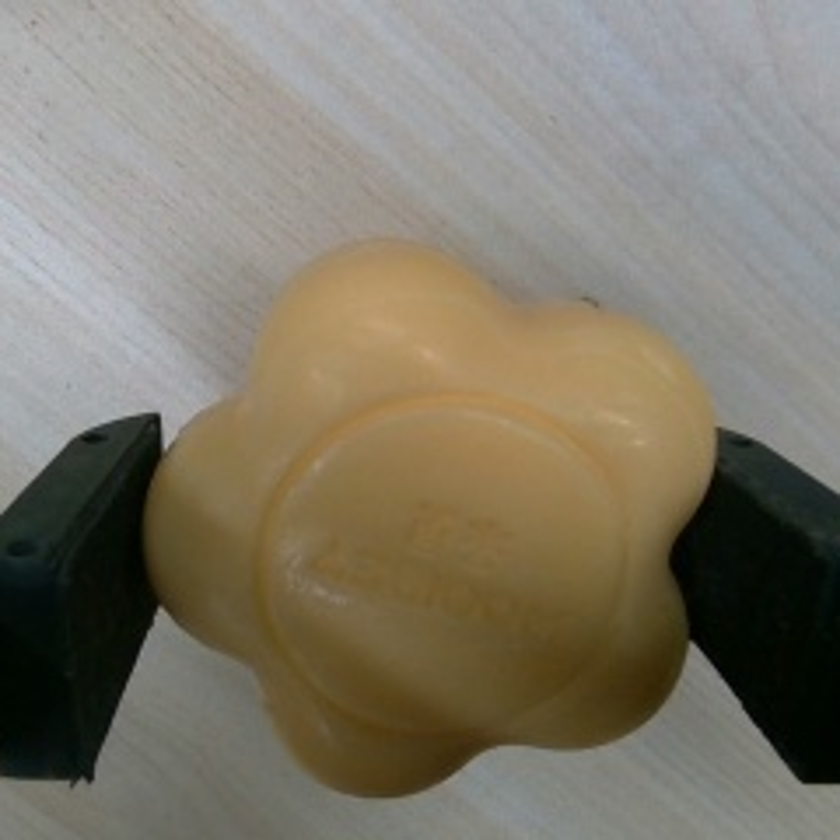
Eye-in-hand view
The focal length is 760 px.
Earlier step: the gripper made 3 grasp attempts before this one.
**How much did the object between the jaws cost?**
Can't tell from the photo

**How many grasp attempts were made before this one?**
The gripper made 3 grasp attempts before this one.

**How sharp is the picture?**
Somewhat soft and blurry

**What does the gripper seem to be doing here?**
Grasping a flower-shaped object

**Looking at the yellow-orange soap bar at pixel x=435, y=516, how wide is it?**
about 5.8 cm

